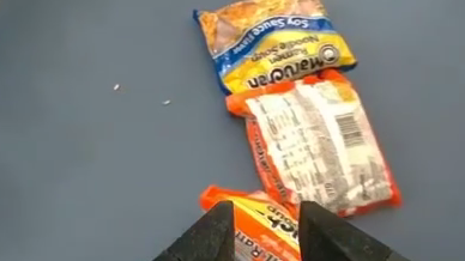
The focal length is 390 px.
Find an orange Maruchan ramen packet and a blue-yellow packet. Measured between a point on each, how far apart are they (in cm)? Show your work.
Orange Maruchan ramen packet: pixel (320, 163), depth ≈ 32.1 cm
Blue-yellow packet: pixel (275, 42), depth ≈ 36.5 cm
Gap across the image ≈ 11.7 cm
Depth gap = 36.5 − 32.1 = 4.4 cm
Distance = √(gap across the image² + depth gap²) = √(11.7² + 4.4²) = 12.5 cm
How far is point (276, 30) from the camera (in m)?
0.37
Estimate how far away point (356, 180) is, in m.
0.33
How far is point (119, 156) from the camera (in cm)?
34.6
